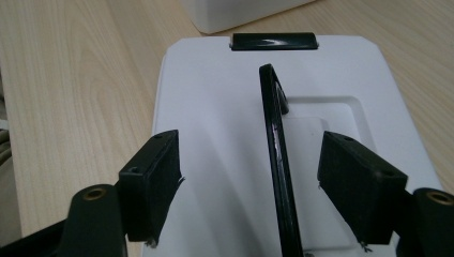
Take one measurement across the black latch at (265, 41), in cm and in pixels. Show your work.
Real size ≈ 6.7 cm
Endpoints: (231, 42), (316, 41)
Apparent size = sqrt((316 - 231)^2 + (42 - 41)^2) = 85 px
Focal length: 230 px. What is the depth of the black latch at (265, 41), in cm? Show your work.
Distance = focal length * real size / apparent size = 230 * 6.7 / 85 = 18.1 cm
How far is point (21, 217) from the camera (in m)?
0.154
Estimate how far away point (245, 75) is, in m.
0.172
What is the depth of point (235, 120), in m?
0.157
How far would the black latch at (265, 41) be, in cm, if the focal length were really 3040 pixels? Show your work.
Distance = focal length * real size / apparent size = 3040 * 6.7 / 85 = 239.6 cm
